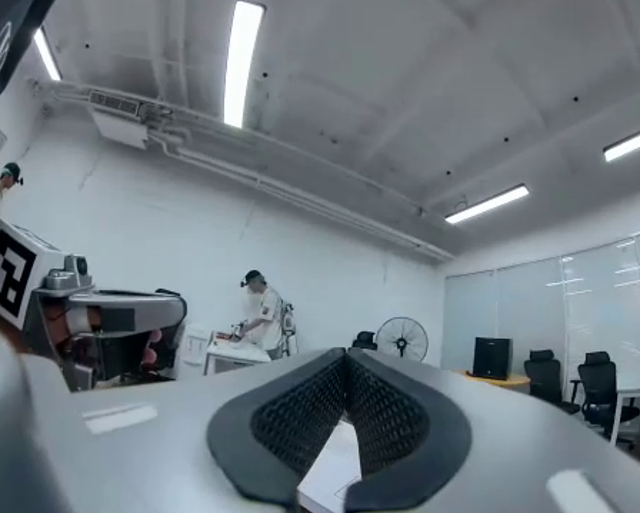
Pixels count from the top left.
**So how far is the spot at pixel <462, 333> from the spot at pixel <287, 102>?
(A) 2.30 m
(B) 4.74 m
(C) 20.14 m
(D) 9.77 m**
B

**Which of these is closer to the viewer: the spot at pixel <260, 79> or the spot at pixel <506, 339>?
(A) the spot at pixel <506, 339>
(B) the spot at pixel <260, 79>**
A

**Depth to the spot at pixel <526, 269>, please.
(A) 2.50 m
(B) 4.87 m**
A

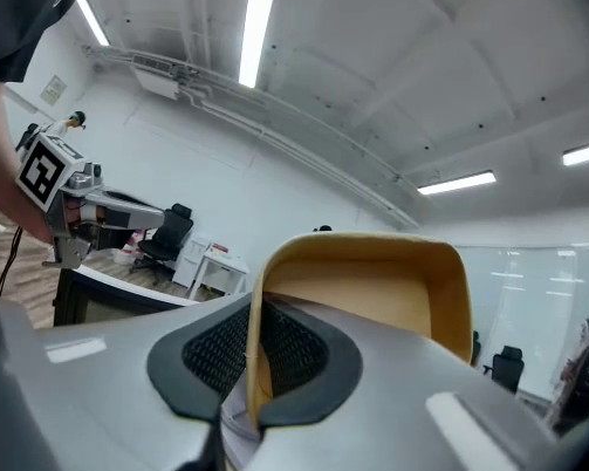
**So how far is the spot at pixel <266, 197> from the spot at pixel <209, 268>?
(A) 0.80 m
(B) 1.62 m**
B

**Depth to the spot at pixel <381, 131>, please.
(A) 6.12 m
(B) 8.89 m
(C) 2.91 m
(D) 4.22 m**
C

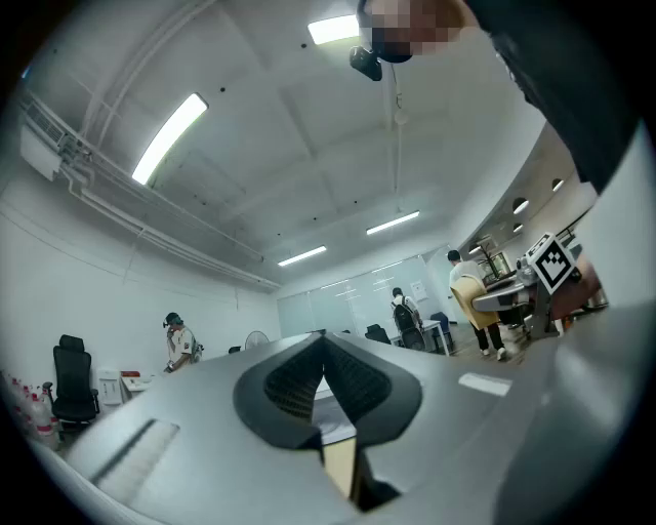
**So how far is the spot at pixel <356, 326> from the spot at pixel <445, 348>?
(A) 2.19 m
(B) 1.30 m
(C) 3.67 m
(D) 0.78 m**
A

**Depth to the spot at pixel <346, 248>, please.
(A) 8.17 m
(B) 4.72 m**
B

